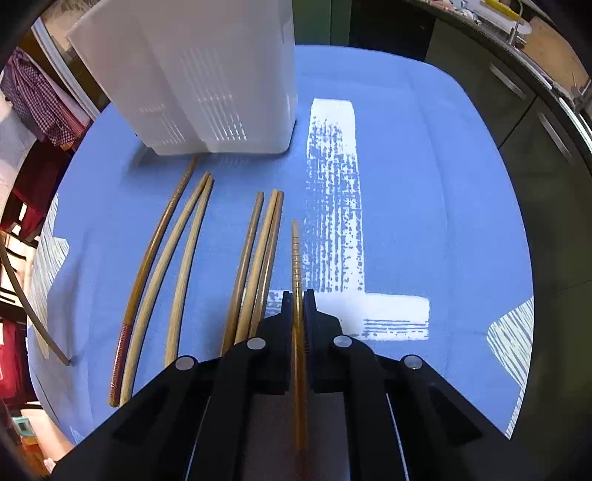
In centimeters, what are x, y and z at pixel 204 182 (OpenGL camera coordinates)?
(-7.0, 4.8, -16.2)

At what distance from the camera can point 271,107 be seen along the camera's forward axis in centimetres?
12.0

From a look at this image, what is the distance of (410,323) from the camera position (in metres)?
0.121

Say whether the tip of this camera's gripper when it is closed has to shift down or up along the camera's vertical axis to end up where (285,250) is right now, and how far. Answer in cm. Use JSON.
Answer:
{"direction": "up", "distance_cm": 3.2}

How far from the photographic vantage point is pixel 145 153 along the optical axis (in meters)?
0.185

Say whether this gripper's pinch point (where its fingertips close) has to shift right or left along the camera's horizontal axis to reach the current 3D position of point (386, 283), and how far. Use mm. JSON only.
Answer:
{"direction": "right", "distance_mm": 55}

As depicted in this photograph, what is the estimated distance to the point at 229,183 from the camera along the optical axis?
6.38 inches

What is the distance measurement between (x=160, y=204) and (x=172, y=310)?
0.087 meters

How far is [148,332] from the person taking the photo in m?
0.128

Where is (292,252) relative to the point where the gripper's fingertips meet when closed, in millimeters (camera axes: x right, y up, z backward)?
(-2, 31, -12)

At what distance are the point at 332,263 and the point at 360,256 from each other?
0.018 metres

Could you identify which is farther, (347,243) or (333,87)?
(333,87)

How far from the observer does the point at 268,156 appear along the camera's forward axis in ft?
0.550

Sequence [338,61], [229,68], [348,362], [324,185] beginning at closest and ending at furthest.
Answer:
[348,362], [229,68], [324,185], [338,61]

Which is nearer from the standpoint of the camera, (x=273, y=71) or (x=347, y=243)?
(x=273, y=71)

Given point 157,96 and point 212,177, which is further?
point 212,177

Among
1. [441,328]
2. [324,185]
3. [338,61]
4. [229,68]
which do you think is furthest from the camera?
[338,61]

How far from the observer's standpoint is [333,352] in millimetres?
76

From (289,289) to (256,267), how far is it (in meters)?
0.024

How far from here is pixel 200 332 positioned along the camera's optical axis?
5.03 inches

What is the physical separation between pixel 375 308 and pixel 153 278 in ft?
0.486

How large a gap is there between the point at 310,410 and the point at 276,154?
178 mm

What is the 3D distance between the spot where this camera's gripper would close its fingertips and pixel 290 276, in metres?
0.019

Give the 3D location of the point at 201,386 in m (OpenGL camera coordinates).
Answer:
(-0.031, -0.048, -0.061)

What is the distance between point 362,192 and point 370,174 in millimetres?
18

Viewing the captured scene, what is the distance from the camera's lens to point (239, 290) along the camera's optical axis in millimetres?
132

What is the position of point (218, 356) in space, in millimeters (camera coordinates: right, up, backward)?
(-46, -69, -122)
